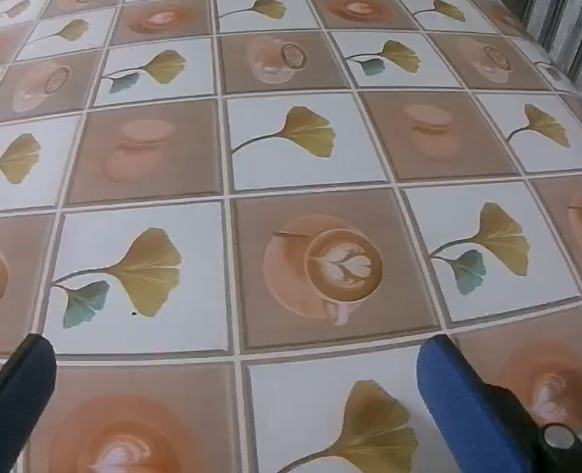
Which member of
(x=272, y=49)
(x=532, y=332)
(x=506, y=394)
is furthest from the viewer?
(x=272, y=49)

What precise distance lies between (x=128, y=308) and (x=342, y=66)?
0.249m

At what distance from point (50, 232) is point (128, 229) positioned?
0.047m

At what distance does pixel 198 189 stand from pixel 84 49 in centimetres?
21.4

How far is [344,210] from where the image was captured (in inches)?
9.85

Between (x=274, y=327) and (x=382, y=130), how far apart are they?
160 millimetres

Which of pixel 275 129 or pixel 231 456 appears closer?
pixel 231 456

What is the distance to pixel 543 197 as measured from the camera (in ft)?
0.870

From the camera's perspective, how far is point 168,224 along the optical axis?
0.237m

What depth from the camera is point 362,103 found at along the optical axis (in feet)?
1.020

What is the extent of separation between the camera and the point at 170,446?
167 millimetres

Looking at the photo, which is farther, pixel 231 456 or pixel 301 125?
pixel 301 125

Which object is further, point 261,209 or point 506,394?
point 261,209

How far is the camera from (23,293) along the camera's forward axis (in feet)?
0.665

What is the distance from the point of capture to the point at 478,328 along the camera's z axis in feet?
0.682

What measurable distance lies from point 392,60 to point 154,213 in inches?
9.34

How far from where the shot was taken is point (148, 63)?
333 mm

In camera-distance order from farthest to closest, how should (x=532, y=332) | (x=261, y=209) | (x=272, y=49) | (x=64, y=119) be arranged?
(x=272, y=49) > (x=64, y=119) > (x=261, y=209) > (x=532, y=332)

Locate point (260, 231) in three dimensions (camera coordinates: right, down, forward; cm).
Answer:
(-1.6, -0.3, 23.8)

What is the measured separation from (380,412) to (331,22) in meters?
0.343

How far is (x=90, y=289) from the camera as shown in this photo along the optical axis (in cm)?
20.9

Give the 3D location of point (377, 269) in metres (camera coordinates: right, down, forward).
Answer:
(0.045, 0.017, 0.228)

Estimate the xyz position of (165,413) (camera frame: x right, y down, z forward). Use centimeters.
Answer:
(-5.1, 7.6, 17.5)
